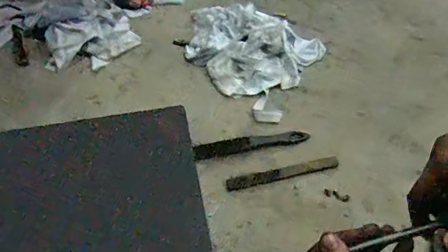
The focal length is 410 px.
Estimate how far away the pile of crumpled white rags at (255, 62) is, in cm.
101.3
